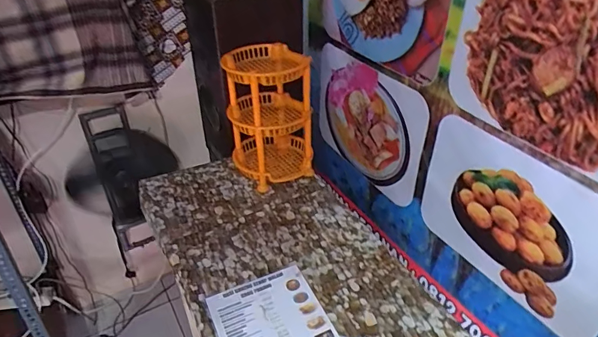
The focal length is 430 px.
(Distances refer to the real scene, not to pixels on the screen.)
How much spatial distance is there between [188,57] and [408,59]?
72.0 cm

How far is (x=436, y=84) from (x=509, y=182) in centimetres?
32.4

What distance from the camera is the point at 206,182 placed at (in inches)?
49.22

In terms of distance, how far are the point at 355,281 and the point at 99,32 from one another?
0.973 meters

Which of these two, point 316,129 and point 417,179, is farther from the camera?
point 316,129

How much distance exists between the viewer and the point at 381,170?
152.7 cm

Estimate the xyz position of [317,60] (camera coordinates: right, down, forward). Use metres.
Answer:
(0.074, -0.420, 1.688)

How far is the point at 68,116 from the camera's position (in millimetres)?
1374

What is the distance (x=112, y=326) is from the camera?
1.718m

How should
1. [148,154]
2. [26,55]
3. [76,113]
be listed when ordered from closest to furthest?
[26,55] → [76,113] → [148,154]

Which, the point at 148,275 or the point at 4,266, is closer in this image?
the point at 4,266

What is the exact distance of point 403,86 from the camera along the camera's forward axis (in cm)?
130.0

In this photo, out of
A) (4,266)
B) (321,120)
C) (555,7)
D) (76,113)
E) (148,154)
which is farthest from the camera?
(321,120)

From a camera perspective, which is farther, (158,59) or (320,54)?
(320,54)

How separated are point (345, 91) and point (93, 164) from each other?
922 mm

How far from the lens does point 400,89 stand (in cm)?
131.9

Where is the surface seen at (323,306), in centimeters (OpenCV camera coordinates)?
(5.1, 28.6, 90.5)

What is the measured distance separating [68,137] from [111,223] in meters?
0.405

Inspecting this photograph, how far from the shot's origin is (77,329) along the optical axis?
5.456ft

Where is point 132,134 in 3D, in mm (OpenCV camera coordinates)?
(-575, -117, 1500)

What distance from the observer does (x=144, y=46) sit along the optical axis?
1450 mm

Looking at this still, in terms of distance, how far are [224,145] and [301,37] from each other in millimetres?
475

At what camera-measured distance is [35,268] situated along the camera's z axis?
1496 millimetres
